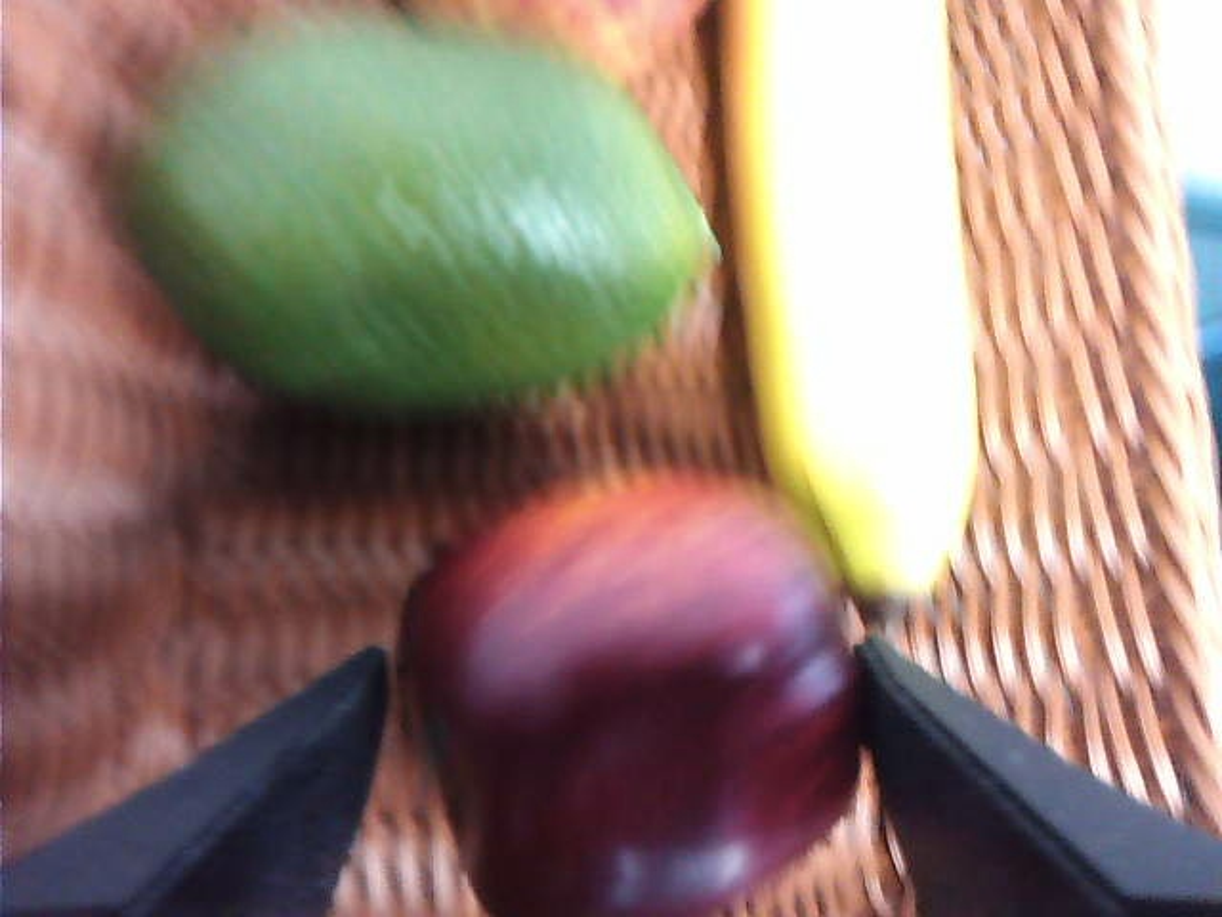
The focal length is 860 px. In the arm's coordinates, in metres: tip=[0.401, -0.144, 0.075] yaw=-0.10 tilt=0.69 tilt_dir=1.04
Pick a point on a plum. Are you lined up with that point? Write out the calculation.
Plum: pixel (631, 707)
Going straight down, the gripper lands at: (632, 668)
Offset right in the image ≈ -0.008 m
Offset up in the image ≈ -0.005 m
Image right, in the arm's axes = (cos(yaw), sin(yaw)) = (cos(-0.10), sin(-0.10)) = (0.995, -0.100)
Image up, in the arm's axes = (-sin(yaw), cos(yaw)) = (0.100, 0.995)
Move = offset right × image right + offset up × image up = -0.008 × (0.995, -0.100) + (-0.005) × (0.100, 0.995) = (-0.008, -0.004) m
Goal = tip + move = (0.401, -0.144) + (-0.008, -0.004) = (0.393, -0.148) m
Length of the move = √((-0.008)² + (-0.004)²) = 0.009 m
Lined up (within 0.02 m)? 0.009 < 0.02, so yes
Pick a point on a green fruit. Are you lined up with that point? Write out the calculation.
Green fruit: pixel (413, 230)
Going straight down, the gripper lands at: (632, 668)
Offset right in the image ≈ -0.035 m
Offset up in the image ≈ 0.055 m
Image right, in the arm's axes = (cos(yaw), sin(yaw)) = (cos(-0.10), sin(-0.10)) = (0.995, -0.100)
Image up, in the arm's axes = (-sin(yaw), cos(yaw)) = (0.100, 0.995)
Move = offset right × image right + offset up × image up = -0.035 × (0.995, -0.100) + 0.055 × (0.100, 0.995) = (-0.029, 0.058) m
Goal = tip + move = (0.401, -0.144) + (-0.029, 0.058) = (0.372, -0.086) m
Length of the move = √((-0.029)² + 0.058²) = 0.065 m
Lined up (within 0.02 m)? 0.065 ≥ 0.02, so no
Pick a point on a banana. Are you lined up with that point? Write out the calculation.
Banana: pixel (848, 289)
Going straight down, the gripper lands at: (632, 668)
Offset right in the image ≈ 0.038 m
Offset up in the image ≈ 0.063 m
Image right, in the arm's axes = (cos(yaw), sin(yaw)) = (cos(-0.10), sin(-0.10)) = (0.995, -0.100)
Image up, in the arm's axes = (-sin(yaw), cos(yaw)) = (0.100, 0.995)
Move = offset right × image right + offset up × image up = 0.038 × (0.995, -0.100) + 0.063 × (0.100, 0.995) = (0.044, 0.059) m
Goal = tip + move = (0.401, -0.144) + (0.044, 0.059) = (0.445, -0.085) m
Length of the move = √(0.044² + 0.059²) = 0.074 m
Lined up (within 0.02 m)? 0.074 ≥ 0.02, so no
